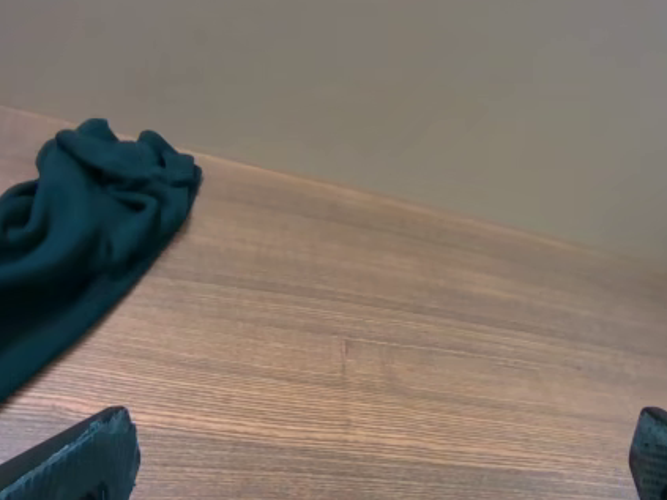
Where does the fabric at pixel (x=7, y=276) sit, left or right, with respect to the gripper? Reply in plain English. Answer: To center on the fabric at pixel (x=7, y=276), the arm must translate left.
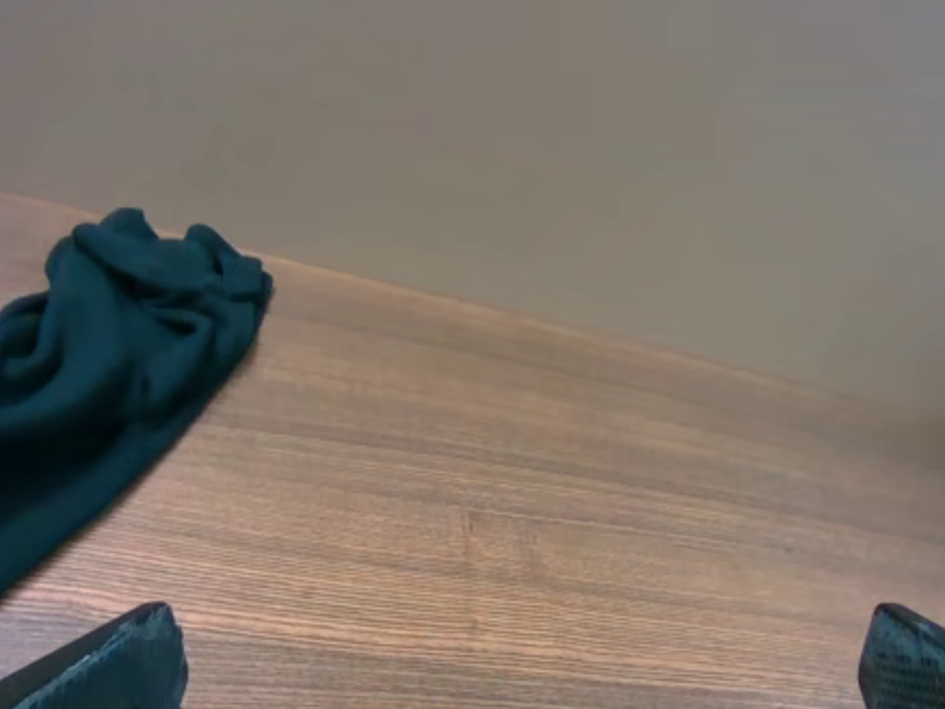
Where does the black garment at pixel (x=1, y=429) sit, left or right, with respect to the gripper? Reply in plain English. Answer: To center on the black garment at pixel (x=1, y=429), the arm must translate left.
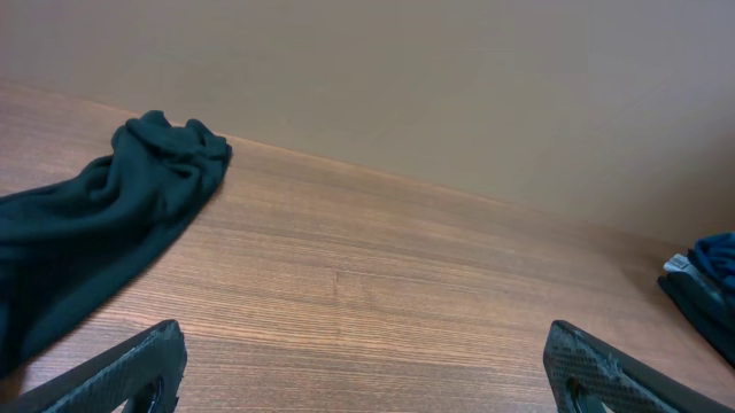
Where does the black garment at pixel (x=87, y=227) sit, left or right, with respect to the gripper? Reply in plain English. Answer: To center on the black garment at pixel (x=87, y=227), the arm must translate left.
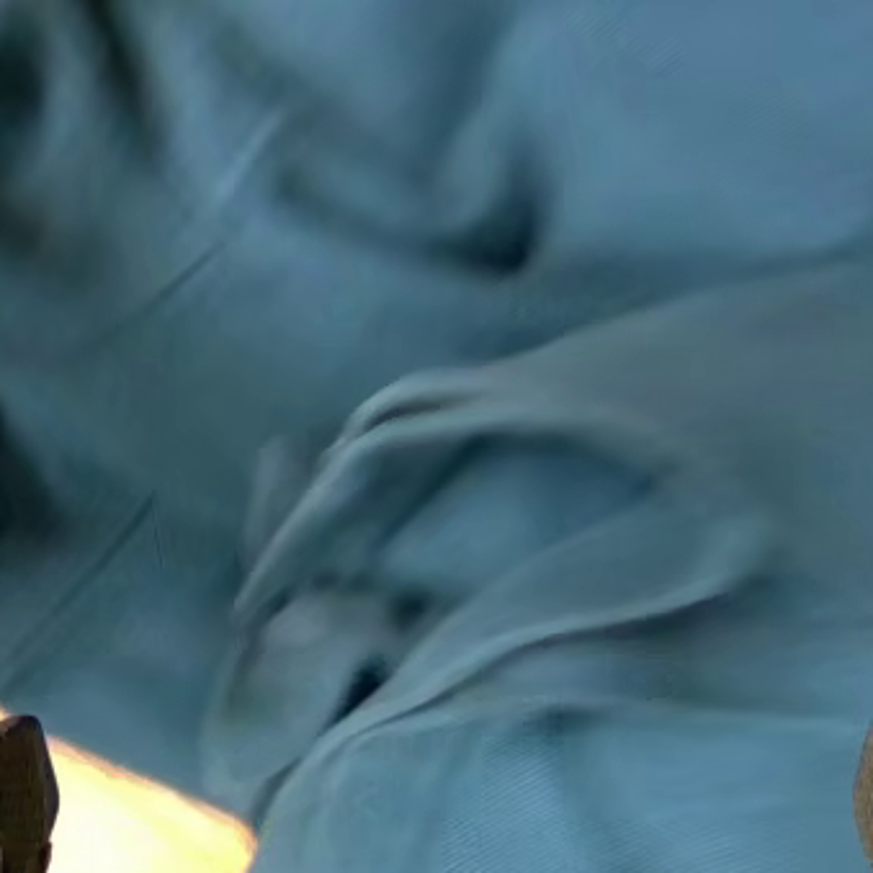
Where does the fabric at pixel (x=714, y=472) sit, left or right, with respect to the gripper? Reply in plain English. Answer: To center on the fabric at pixel (x=714, y=472), the arm must translate right.
